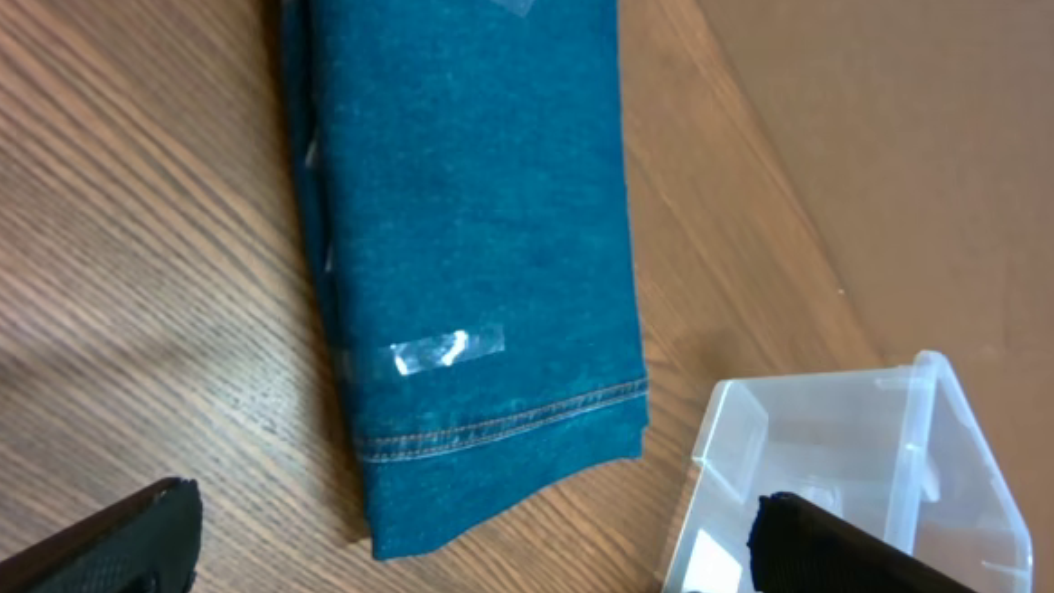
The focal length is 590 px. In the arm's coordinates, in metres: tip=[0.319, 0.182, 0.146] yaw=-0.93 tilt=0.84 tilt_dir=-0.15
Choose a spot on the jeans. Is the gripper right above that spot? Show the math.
Jeans: pixel (452, 71)
Spot straight below the gripper: (213, 424)
Error right in the image ≈ 0.066 m
Error up in the image ≈ 0.138 m
Image right, in the arm's axes = (cos(yaw), sin(yaw)) = (cos(-0.93), sin(-0.93)) = (0.598, -0.802)
Image up, in the arm's axes = (-sin(yaw), cos(yaw)) = (0.802, 0.598)
Move = error right × image right + error up × image up = 0.066 × (0.598, -0.802) + 0.138 × (0.802, 0.598) = (0.150, 0.030) m
Target = tip + move = (0.319, 0.182) + (0.150, 0.030) = (0.469, 0.212) m
Distance to move = √(0.150² + 0.030²) = 0.153 m
Lined up (within 0.02 m)? 0.153 ≥ 0.02, so no
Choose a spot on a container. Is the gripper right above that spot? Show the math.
Container: pixel (863, 440)
Spot straight below the gripper: (213, 424)
Error right in the image ≈ 0.332 m
Error up in the image ≈ -0.018 m
Image right, in the arm's axes = (cos(yaw), sin(yaw)) = (cos(-0.93), sin(-0.93)) = (0.598, -0.802)
Image up, in the arm's axes = (-sin(yaw), cos(yaw)) = (0.802, 0.598)
Move = error right × image right + error up × image up = 0.332 × (0.598, -0.802) + (-0.018) × (0.802, 0.598) = (0.184, -0.277) m
Target = tip + move = (0.319, 0.182) + (0.184, -0.277) = (0.503, -0.095) m
Distance to move = √(0.184² + (-0.277)²) = 0.333 m
Lined up (within 0.02 m)? 0.333 ≥ 0.02, so no
